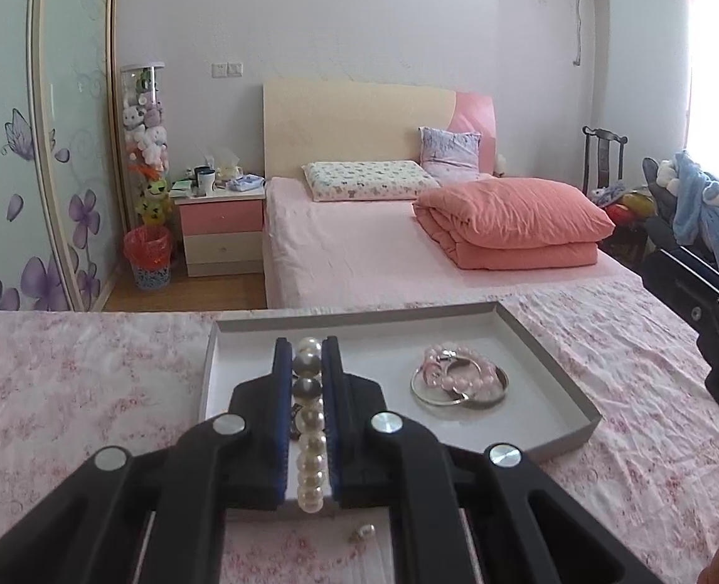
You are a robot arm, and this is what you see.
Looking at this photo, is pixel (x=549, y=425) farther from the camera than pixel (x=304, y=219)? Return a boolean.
false

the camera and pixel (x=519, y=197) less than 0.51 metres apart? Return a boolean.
false

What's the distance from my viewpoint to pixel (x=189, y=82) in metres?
approximately 1.75 metres

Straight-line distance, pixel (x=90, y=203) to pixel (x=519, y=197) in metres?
approximately 1.89 metres

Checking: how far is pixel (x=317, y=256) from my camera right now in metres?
approximately 1.30 metres

